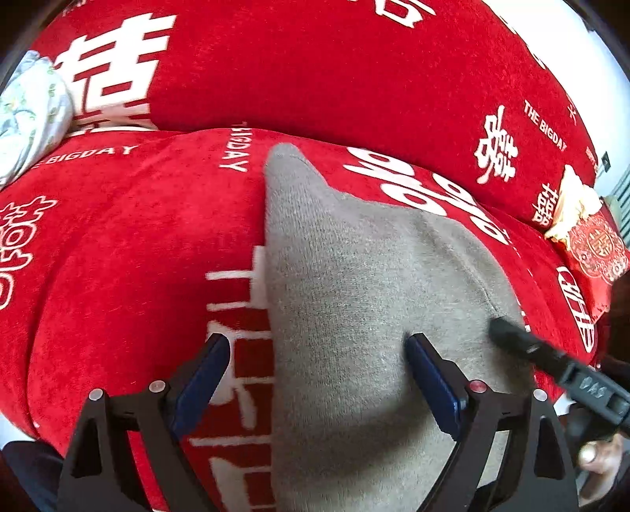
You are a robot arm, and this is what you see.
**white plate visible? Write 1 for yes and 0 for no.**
0

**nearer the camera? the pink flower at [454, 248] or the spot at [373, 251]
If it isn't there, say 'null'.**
null

